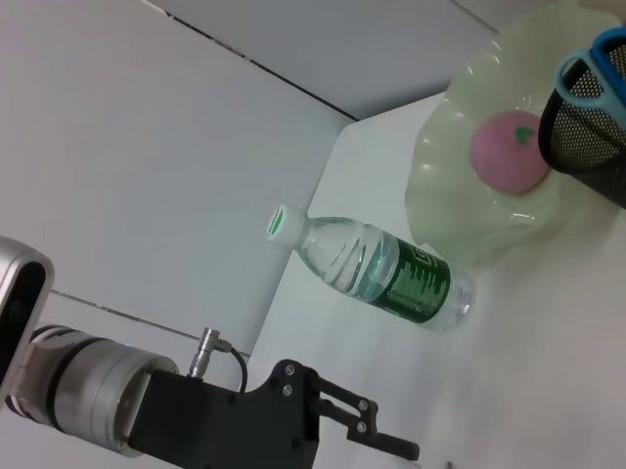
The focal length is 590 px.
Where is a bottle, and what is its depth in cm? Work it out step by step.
Location: (377, 269)
Edge pixels: (271, 217), (466, 311)
Span in the image = √((466 − 271)² + (311 − 217)²) = 216 px
Real span ≈ 17.8 cm
Distance from the camera = focal length × real span ÷ span in the image = 590 × 17.8 ÷ 216 = 48.6 cm
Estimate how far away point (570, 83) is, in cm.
33.8
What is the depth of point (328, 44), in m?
0.699
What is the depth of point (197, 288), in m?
0.846
